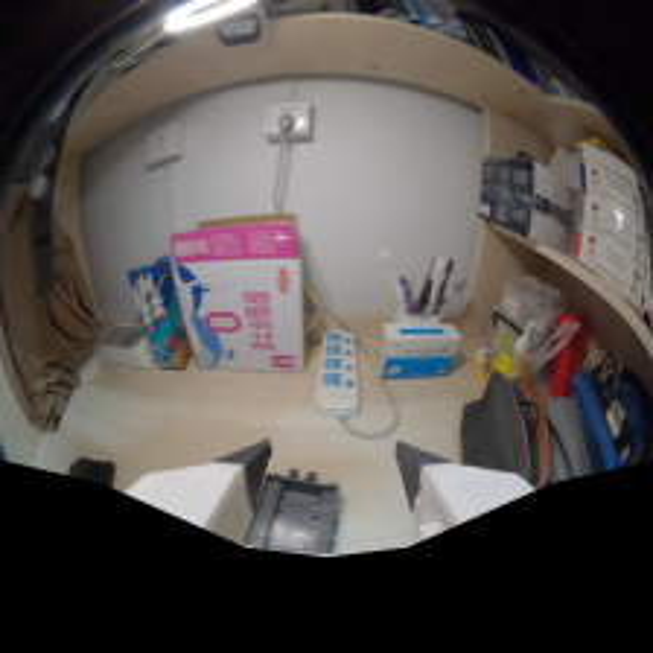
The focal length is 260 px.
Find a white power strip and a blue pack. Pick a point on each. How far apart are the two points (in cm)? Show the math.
White power strip: at (339, 371), depth ≈ 44.6 cm
Blue pack: at (158, 313), depth ≈ 39.9 cm
Difference in the image plane ≈ 35.0 cm
Depth difference = 44.6 - 39.9 = 4.7 cm
Total distance = √(difference in the image plane² + depth difference²) = √(35.0² + 4.7²) = 35.3 cm
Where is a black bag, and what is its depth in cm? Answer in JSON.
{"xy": [502, 424], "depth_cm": 25.1}
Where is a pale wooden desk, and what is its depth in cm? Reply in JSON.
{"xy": [176, 424], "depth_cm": 35.9}
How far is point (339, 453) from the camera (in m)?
0.341
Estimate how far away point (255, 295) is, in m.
0.396
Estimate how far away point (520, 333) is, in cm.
40.5
